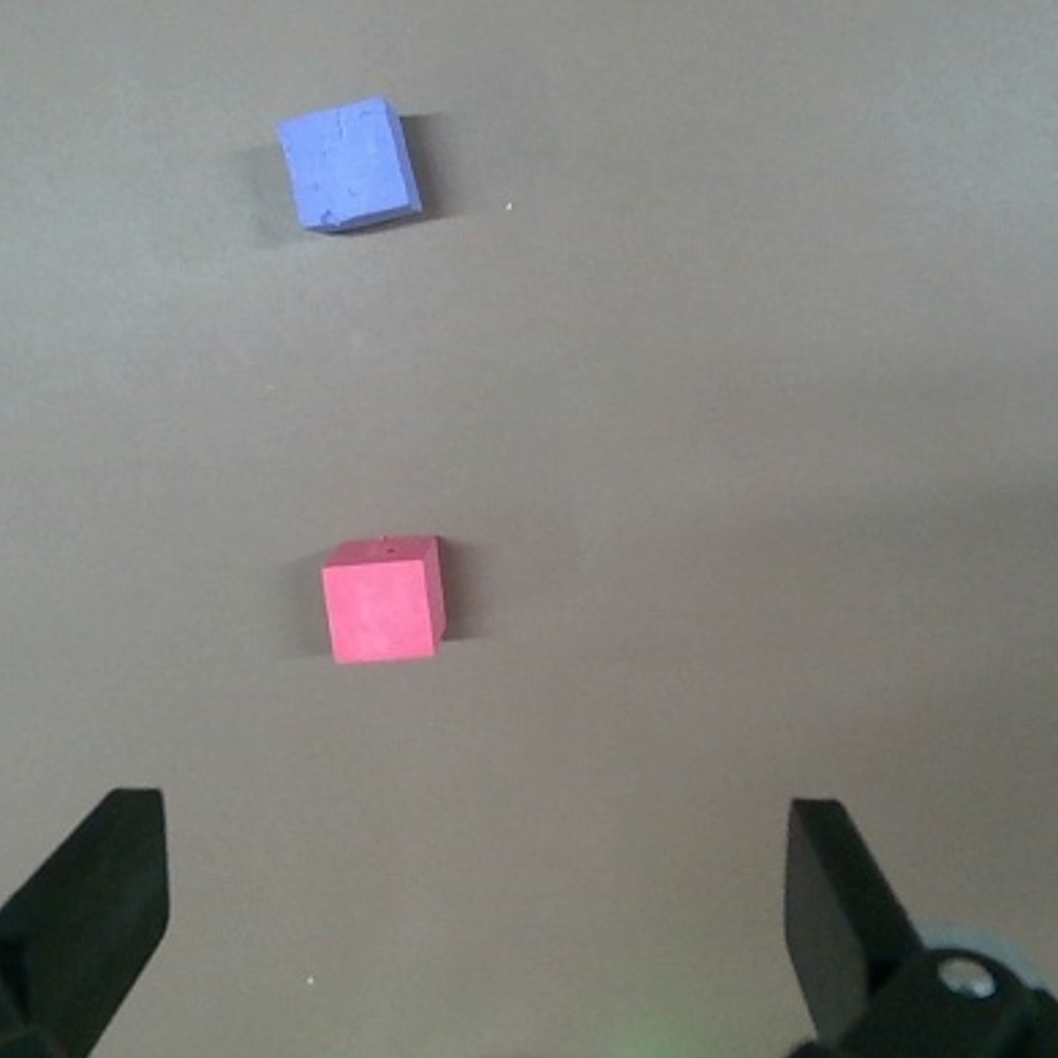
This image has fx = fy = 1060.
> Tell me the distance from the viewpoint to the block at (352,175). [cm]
Around 57.5 cm.
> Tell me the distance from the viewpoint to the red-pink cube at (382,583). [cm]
Around 61.2 cm.
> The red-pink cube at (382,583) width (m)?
Roughly 0.067 m.
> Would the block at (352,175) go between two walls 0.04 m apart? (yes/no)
No.
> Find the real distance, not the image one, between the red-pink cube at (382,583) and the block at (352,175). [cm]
Just about 23.0 cm.
